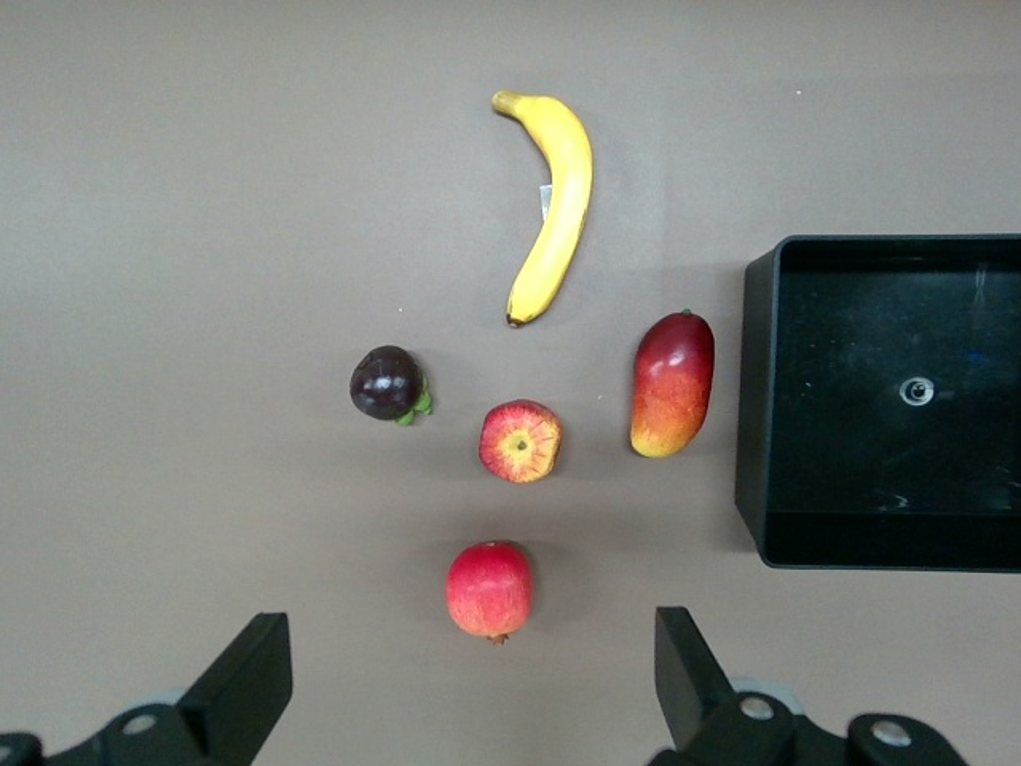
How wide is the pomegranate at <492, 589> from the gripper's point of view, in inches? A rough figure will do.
3 in.

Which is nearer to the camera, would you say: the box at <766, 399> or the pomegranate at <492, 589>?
The box.

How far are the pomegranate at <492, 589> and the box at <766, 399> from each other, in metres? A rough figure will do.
0.26 m.

